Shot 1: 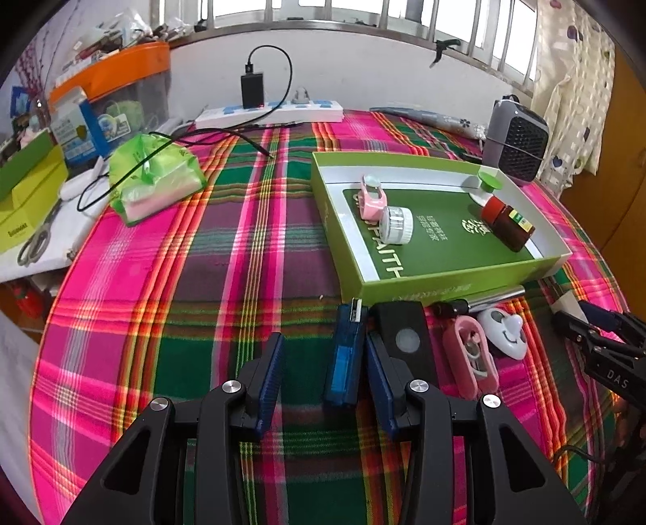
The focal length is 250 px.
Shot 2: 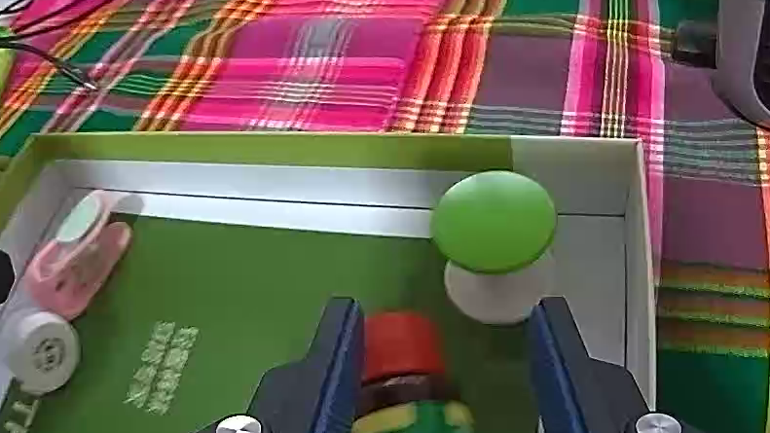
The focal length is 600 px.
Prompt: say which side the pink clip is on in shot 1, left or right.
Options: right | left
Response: right

